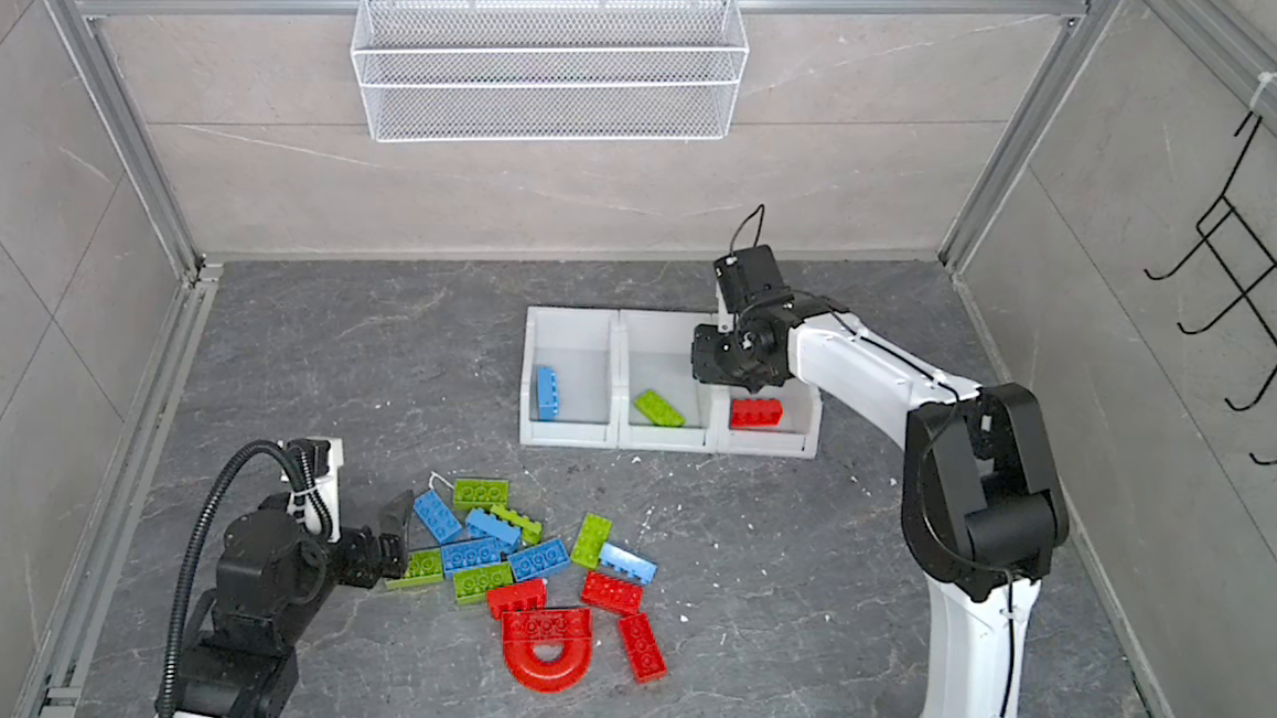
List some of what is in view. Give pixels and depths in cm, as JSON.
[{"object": "red lego brick", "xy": [647, 657], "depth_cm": 83.9}, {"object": "blue lego brick right low", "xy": [643, 570], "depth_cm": 88.7}, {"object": "red arch lego piece", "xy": [547, 650], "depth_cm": 86.5}, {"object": "red lego brick on arch", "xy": [528, 595], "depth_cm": 87.7}, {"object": "red lego brick", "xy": [622, 597], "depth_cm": 87.8}, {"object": "blue lego brick", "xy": [543, 560], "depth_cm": 90.8}]
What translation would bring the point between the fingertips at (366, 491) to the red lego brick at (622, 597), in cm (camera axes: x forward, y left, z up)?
5.2, -26.9, -12.6
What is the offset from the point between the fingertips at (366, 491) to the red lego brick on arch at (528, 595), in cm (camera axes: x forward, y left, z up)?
5.1, -16.6, -12.4
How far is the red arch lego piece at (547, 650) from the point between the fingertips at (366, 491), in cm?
26.1
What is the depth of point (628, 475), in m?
1.00
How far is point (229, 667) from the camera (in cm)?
59.3
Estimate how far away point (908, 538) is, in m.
0.60
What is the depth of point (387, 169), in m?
1.16
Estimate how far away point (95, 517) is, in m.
1.01
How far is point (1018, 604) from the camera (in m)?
0.58
